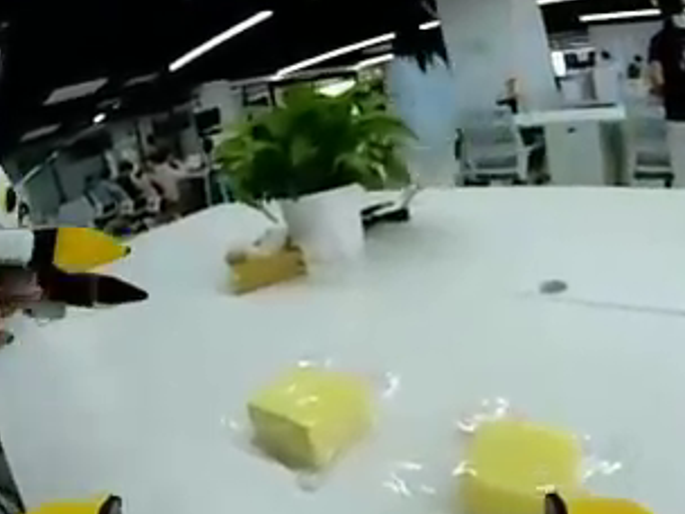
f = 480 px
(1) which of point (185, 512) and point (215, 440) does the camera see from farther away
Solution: point (215, 440)
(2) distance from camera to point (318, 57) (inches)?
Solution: 204.7
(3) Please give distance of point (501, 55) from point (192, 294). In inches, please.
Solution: 204.5
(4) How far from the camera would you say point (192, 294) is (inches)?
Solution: 34.7
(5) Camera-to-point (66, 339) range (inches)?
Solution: 31.0
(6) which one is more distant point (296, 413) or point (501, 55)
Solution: point (501, 55)
